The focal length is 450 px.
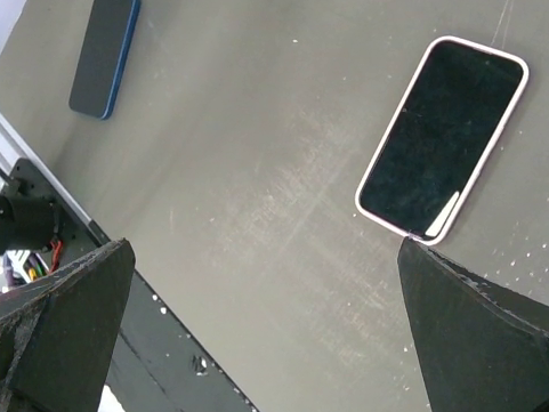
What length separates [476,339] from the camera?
0.314ft

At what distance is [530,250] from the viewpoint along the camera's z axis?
12.29 inches

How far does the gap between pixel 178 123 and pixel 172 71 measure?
59mm

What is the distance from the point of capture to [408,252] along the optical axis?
0.142 metres

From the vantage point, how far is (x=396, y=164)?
0.349m

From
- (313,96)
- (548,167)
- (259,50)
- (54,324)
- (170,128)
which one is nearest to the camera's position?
(54,324)

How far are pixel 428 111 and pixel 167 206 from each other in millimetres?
271

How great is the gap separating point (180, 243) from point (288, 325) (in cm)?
13.8

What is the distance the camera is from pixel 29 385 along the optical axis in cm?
8.7

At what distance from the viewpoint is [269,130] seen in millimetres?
413

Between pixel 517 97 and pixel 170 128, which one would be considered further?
pixel 170 128

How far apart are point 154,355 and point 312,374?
0.171 metres

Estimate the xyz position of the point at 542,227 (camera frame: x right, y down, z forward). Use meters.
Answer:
(0.187, 0.015, 0.309)

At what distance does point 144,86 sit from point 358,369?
0.360m

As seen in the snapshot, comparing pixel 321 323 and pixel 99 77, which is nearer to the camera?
pixel 321 323

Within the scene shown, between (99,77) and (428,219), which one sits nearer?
(428,219)

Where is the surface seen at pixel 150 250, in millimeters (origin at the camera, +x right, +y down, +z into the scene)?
(-130, 46, 472)

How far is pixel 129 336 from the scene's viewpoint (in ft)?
1.555

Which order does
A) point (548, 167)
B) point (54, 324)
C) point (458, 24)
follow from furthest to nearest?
point (458, 24), point (548, 167), point (54, 324)

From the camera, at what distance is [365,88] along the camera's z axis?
1.222 ft

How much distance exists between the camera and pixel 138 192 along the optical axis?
484mm

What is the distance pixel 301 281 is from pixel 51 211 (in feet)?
1.031

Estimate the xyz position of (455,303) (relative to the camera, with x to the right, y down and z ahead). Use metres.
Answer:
(0.043, 0.023, 0.106)
